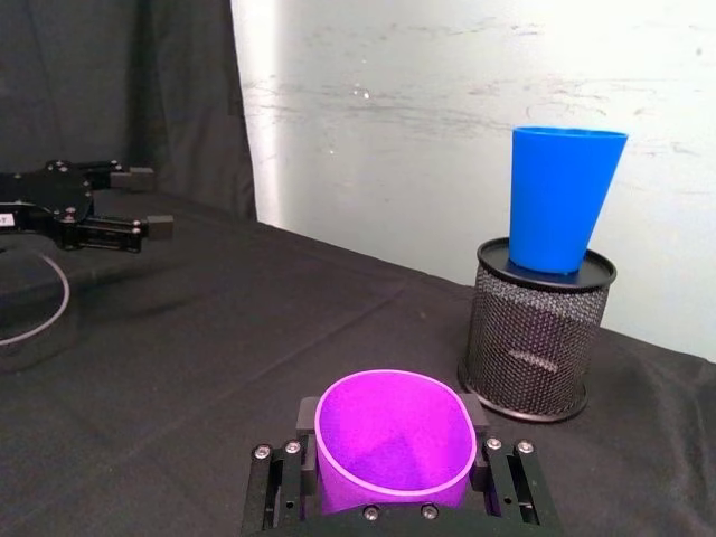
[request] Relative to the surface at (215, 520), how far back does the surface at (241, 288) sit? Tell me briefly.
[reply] 25cm, approximately.
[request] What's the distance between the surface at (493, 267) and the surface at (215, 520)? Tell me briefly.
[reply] approx 20cm
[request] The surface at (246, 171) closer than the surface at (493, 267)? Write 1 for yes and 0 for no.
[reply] 0
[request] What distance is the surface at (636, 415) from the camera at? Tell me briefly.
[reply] Depth: 29cm.
